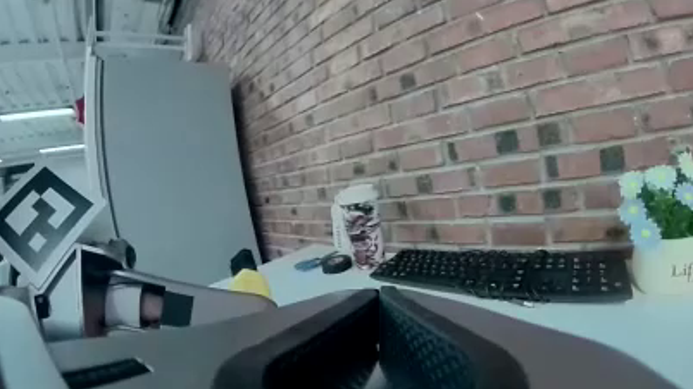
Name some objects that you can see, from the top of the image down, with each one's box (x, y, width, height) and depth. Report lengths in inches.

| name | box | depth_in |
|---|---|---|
| plastic bottle | [331, 184, 53, 85] | 20.5 |
| black keyboard | [372, 250, 261, 55] | 11.5 |
| black computer mouse | [321, 253, 32, 21] | 22.6 |

